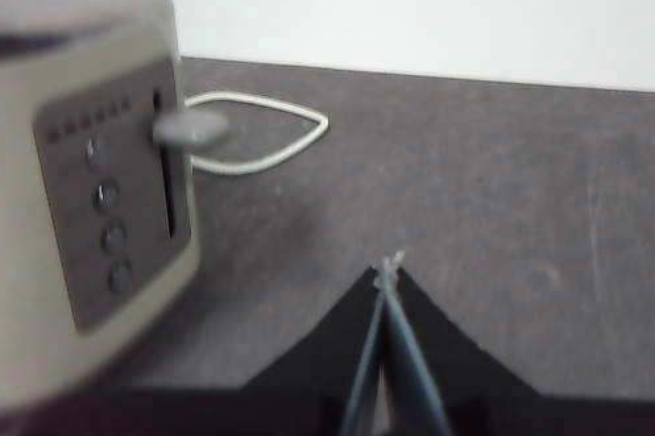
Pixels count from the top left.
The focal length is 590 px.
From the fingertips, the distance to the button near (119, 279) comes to 0.18 meters.
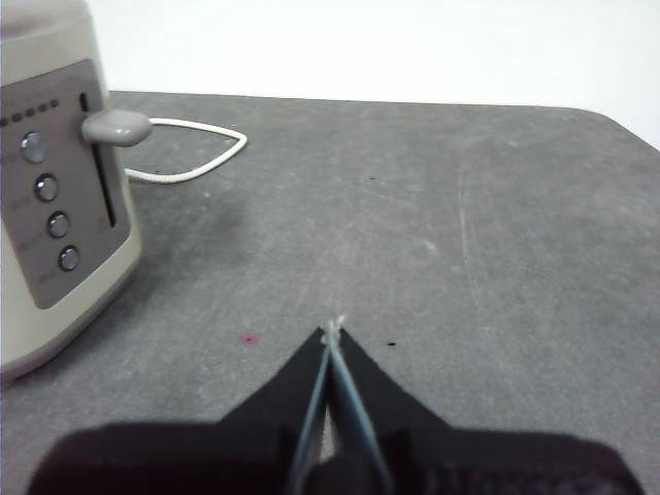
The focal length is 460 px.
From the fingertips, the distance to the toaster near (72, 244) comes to 0.18 meters.
